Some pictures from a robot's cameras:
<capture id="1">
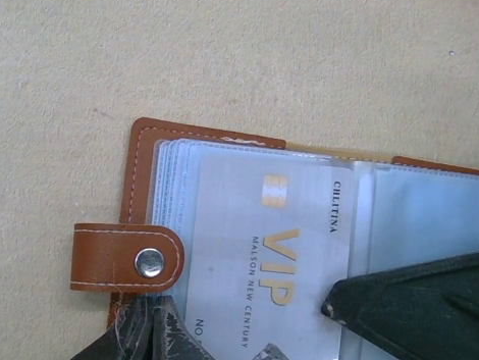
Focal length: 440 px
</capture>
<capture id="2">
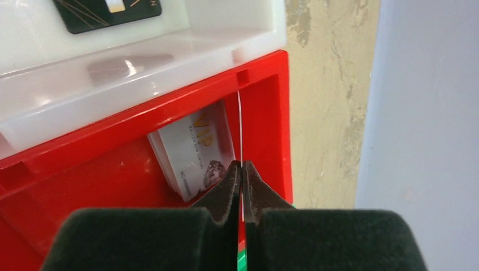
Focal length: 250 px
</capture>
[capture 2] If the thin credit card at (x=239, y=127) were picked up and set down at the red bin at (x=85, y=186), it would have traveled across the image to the left.
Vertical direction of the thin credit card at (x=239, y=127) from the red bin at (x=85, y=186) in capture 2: up
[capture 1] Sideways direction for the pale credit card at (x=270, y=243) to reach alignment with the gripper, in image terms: left.
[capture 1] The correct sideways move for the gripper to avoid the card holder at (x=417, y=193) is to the left.
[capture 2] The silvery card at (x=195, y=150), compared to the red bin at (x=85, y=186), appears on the right side in the image.
